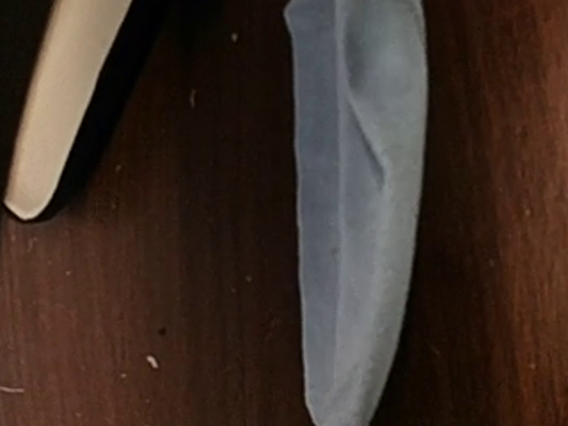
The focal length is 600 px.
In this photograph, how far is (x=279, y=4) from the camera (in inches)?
6.74

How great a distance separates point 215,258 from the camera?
178 millimetres

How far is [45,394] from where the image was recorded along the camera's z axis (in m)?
0.219

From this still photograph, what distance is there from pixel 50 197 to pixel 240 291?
0.072 metres

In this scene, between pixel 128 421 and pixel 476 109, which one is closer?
pixel 476 109

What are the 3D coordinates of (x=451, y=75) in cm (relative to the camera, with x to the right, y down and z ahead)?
(4.2, -3.5, 14.4)

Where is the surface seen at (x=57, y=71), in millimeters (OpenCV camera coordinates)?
(-87, -52, 213)

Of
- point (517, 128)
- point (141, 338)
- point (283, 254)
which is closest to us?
point (517, 128)

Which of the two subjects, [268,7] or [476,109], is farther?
[268,7]

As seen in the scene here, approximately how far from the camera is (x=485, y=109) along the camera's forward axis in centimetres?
14.0

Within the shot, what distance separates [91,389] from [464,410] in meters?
0.132

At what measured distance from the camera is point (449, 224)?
0.143 meters

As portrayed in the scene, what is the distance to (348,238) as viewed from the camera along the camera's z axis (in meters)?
0.146

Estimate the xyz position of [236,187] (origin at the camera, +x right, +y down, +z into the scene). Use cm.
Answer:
(-1.4, -0.7, 17.6)

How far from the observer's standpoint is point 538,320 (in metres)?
0.132

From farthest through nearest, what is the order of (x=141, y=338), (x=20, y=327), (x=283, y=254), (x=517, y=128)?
(x=20, y=327) > (x=141, y=338) > (x=283, y=254) > (x=517, y=128)

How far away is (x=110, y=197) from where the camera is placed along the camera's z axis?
7.95 inches

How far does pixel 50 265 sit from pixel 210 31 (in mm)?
108

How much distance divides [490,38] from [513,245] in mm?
52

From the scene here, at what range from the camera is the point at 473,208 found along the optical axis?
0.141m

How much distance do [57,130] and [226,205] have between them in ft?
0.253

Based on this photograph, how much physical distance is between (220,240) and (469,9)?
0.096 metres
